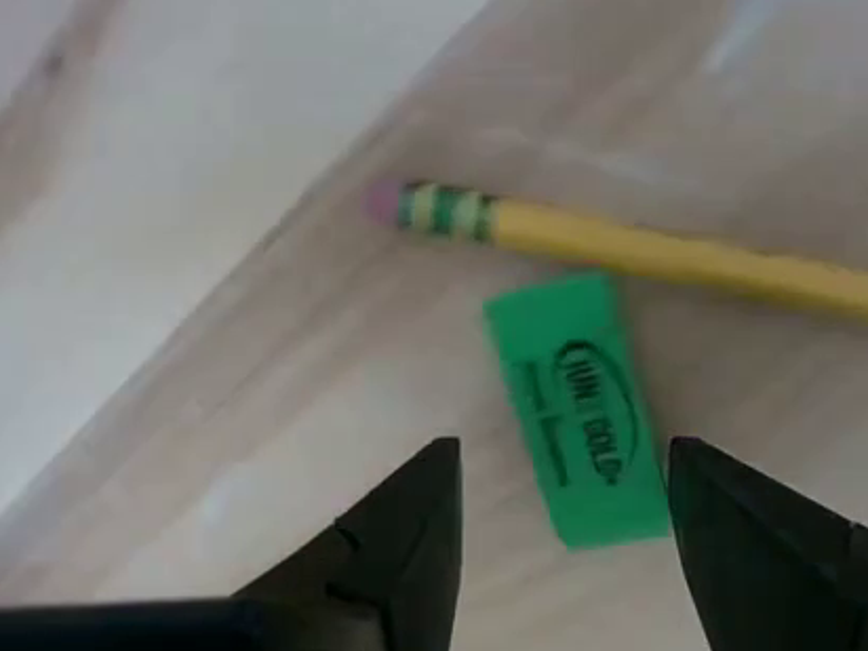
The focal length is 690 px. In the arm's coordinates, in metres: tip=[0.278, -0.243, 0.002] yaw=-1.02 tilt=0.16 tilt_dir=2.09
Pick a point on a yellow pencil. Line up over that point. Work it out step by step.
Yellow pencil: pixel (437, 209)
Spot straight below the gripper: (571, 440)
Offset right in the image ≈ -0.024 m
Offset up in the image ≈ 0.038 m
Image right, in the arm's axes = (cos(yaw), sin(yaw)) = (cos(-1.02), sin(-1.02)) = (0.523, -0.852)
Image up, in the arm's axes = (-sin(yaw), cos(yaw)) = (0.852, 0.523)
Move = offset right × image right + offset up × image up = -0.024 × (0.523, -0.852) + 0.038 × (0.852, 0.523) = (0.020, 0.040) m
Goal = tip + move = (0.278, -0.243) + (0.020, 0.040) = (0.298, -0.203) m
Length of the move = √(0.020² + 0.040²) = 0.045 m
Lined up already (within 0.02 m)? 0.045 ≥ 0.02, so no
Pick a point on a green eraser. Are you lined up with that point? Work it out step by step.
Green eraser: pixel (557, 333)
Spot straight below the gripper: (571, 440)
Offset right in the image ≈ -0.003 m
Offset up in the image ≈ 0.020 m
Image right, in the arm's axes = (cos(yaw), sin(yaw)) = (cos(-1.02), sin(-1.02)) = (0.523, -0.852)
Image up, in the arm's axes = (-sin(yaw), cos(yaw)) = (0.852, 0.523)
Move = offset right × image right + offset up × image up = -0.003 × (0.523, -0.852) + 0.020 × (0.852, 0.523) = (0.015, 0.013) m
Goal = tip + move = (0.278, -0.243) + (0.015, 0.013) = (0.293, -0.230) m
Length of the move = √(0.015² + 0.013²) = 0.01985 m
Lined up (within 0.02 m)? 0.01985 < 0.02, so yes
